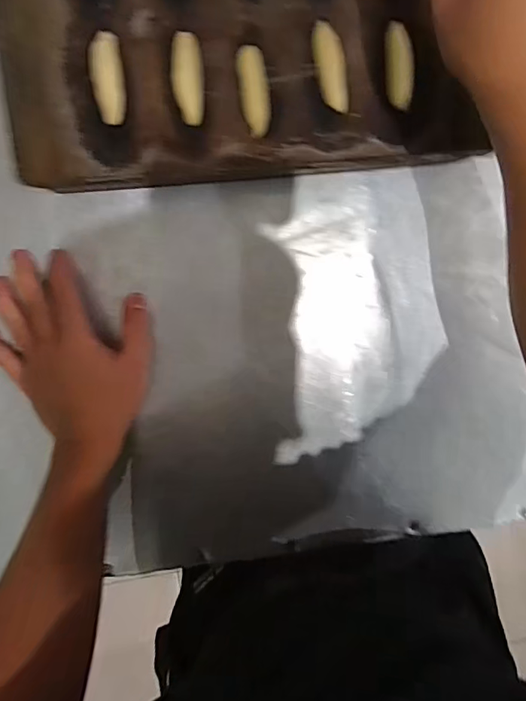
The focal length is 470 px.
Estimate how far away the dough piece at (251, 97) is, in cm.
39.5
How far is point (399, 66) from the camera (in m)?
0.395
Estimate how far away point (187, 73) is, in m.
0.383
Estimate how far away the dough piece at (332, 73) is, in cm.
39.6
